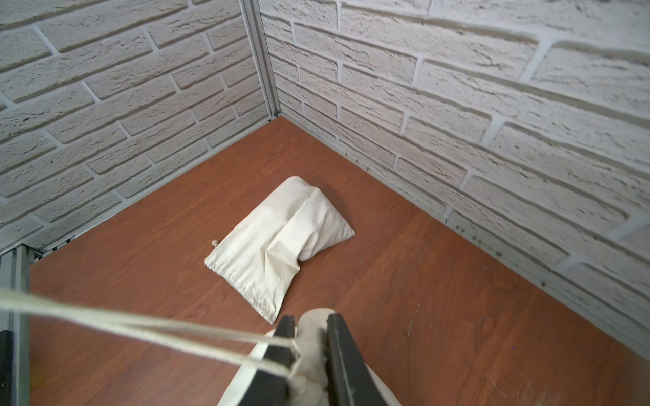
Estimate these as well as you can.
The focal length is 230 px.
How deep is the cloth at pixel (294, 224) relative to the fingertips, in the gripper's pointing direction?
27.9 cm ahead.
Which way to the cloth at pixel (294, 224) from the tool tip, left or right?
Left, as far as I can tell.
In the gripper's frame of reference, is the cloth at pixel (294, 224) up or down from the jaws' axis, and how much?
It's 12.9 cm down in the gripper's frame.
